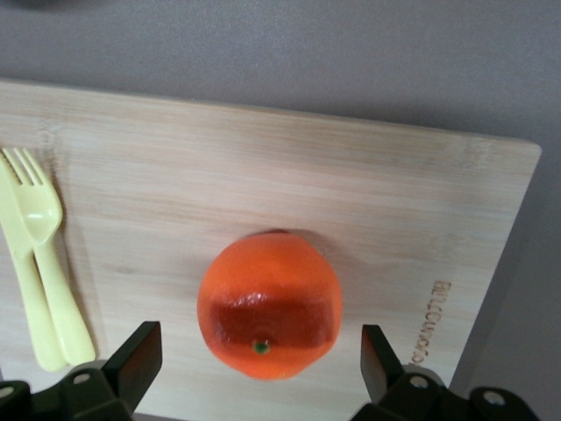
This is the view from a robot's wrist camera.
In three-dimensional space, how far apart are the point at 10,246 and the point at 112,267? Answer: Just about 62 mm.
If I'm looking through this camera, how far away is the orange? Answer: The orange sits about 157 mm away.
